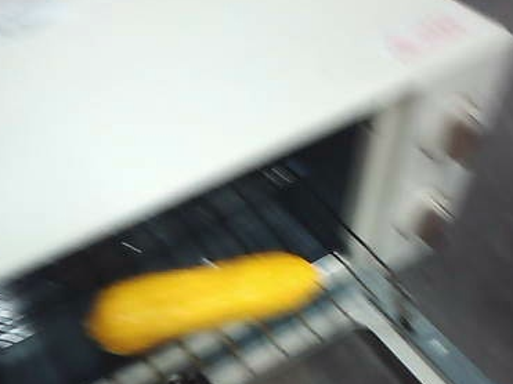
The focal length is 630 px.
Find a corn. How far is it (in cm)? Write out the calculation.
Position in the image: (205, 299)
Opposite edges: (88, 328), (315, 266)
Size in pixels = sqrt((315 - 88)**2 + (328 - 266)**2) = 235 px
Real size ~ 13.7 cm
Distance from the camera = focal length * real size / size in pixels = 630 * 13.7 / 235 = 36.7 cm
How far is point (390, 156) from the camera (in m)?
0.35
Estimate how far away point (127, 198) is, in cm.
28.5
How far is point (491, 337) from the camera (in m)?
0.45
